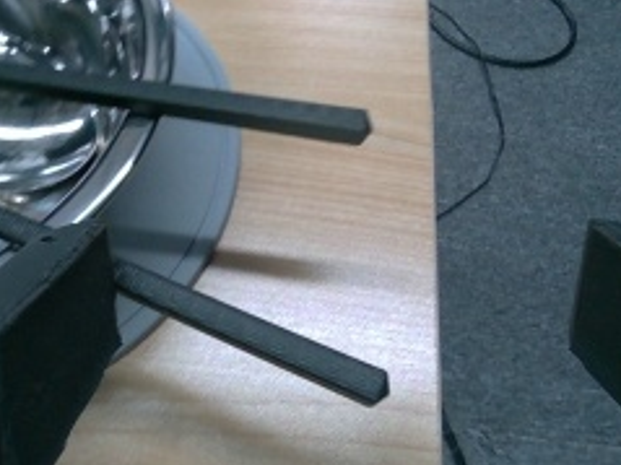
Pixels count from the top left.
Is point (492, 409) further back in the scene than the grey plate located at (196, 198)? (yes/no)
Yes
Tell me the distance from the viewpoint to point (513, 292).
I'd estimate 0.850 m.
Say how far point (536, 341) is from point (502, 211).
It's about 0.208 m.
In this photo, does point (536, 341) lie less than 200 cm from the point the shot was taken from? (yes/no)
Yes
